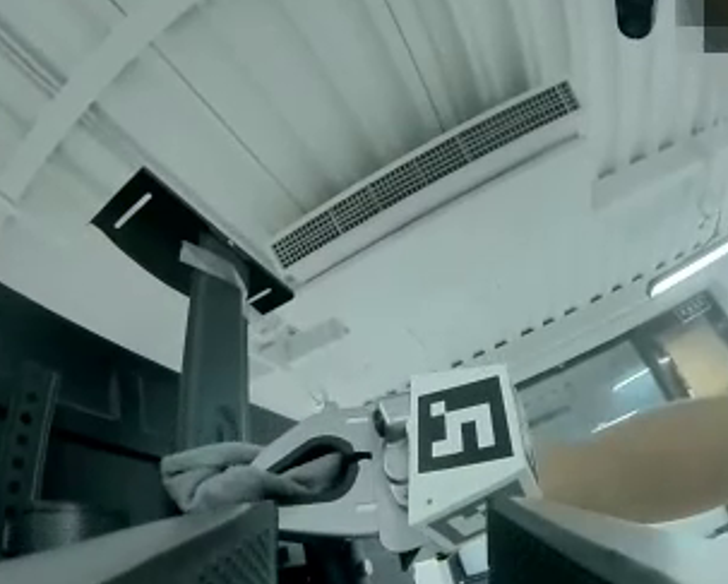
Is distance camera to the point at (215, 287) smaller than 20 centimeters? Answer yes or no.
no
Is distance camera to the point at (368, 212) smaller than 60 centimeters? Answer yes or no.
no
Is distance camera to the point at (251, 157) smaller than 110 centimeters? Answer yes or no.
no
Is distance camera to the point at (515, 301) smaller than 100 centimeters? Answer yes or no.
no
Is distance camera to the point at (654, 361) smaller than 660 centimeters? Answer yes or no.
yes
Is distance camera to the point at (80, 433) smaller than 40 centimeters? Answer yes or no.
yes
